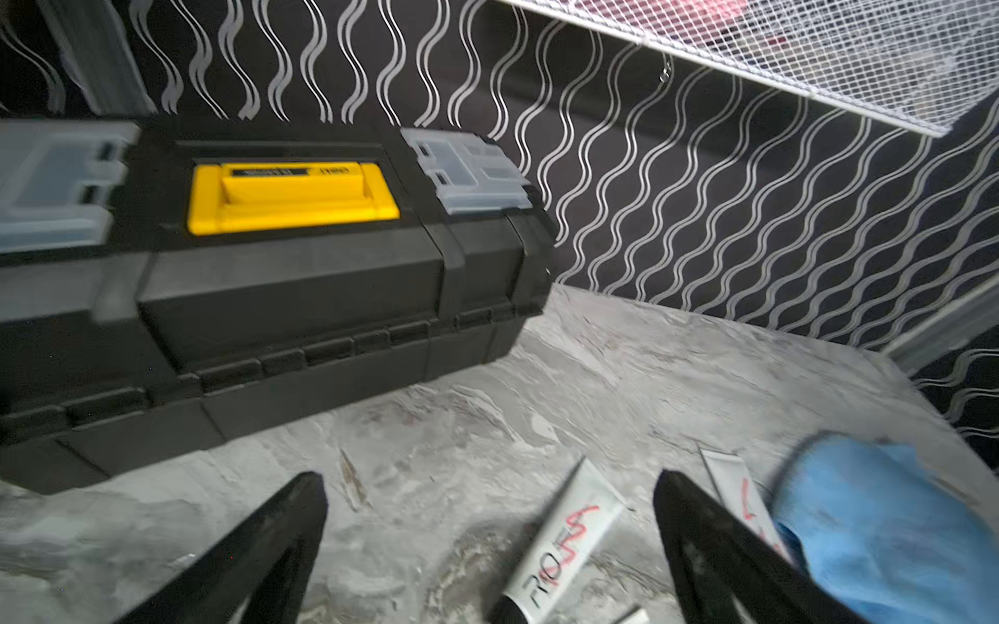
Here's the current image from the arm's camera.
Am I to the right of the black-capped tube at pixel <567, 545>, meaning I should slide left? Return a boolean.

false

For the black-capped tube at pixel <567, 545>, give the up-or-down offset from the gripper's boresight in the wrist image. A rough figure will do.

0.21m down

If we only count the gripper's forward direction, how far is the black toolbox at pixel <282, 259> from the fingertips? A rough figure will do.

about 0.13m

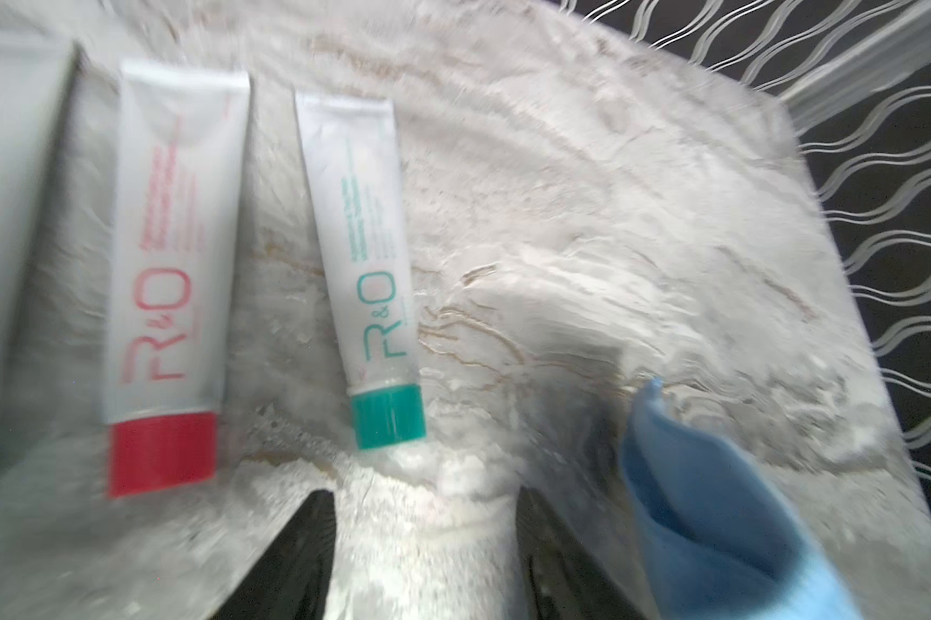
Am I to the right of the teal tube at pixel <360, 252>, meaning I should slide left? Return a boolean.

true

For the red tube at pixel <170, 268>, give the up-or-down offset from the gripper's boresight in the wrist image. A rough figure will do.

0.04m up

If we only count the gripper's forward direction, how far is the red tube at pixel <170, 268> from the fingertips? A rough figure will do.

about 0.05m

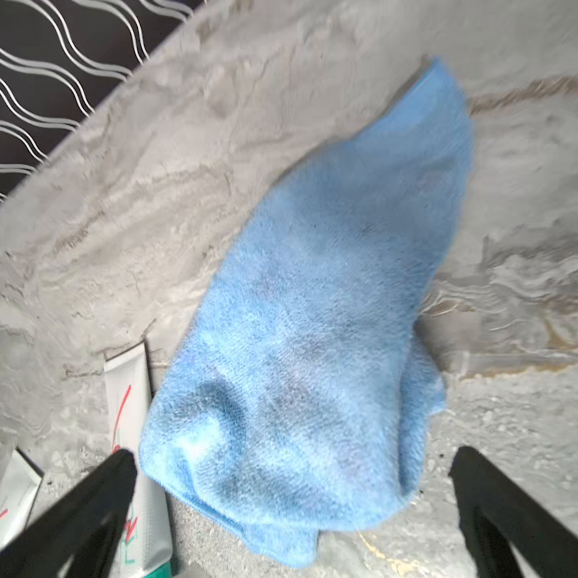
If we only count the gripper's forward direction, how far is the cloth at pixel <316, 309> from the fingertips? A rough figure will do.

about 0.09m

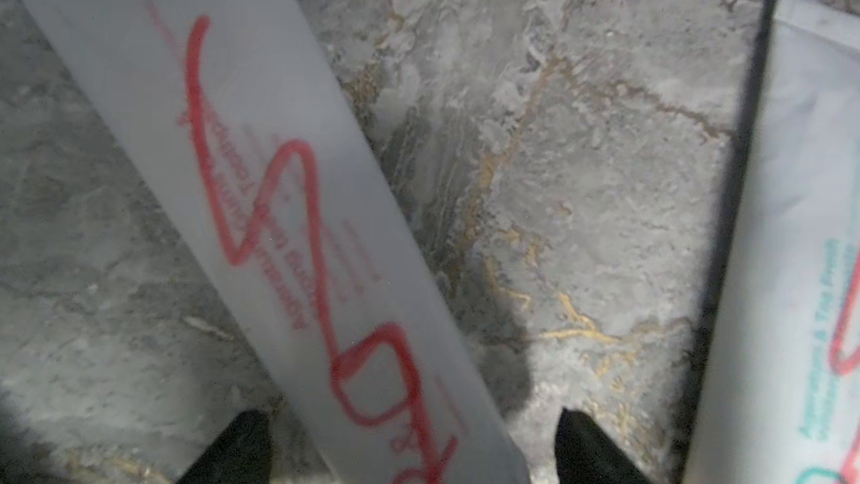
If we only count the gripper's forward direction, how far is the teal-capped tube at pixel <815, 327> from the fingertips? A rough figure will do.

about 0.01m

